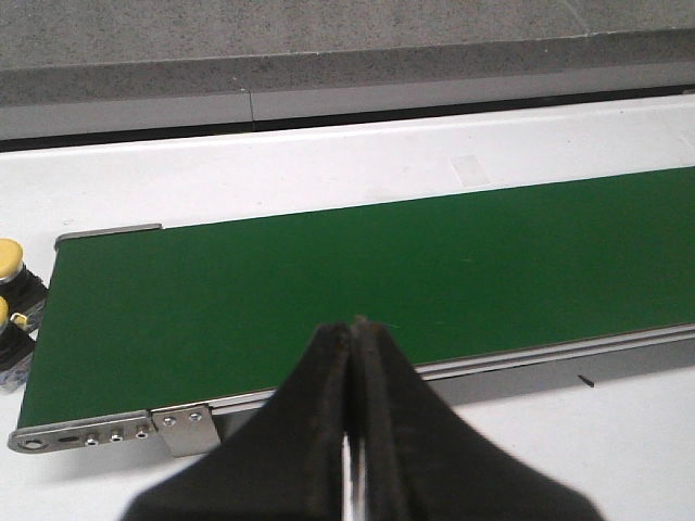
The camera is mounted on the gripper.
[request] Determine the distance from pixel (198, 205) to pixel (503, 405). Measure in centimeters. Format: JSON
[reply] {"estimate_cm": 33.6}
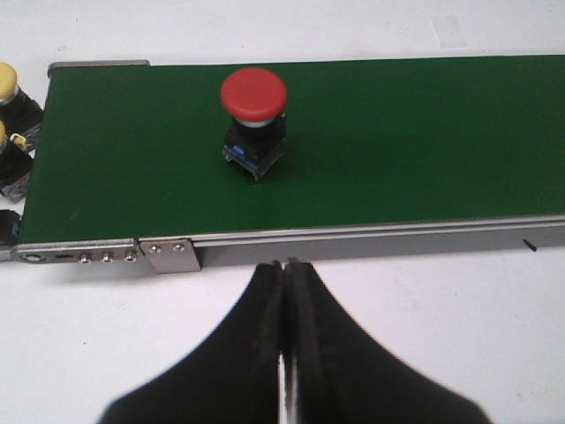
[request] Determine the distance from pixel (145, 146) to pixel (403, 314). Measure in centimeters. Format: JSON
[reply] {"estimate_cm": 23.6}
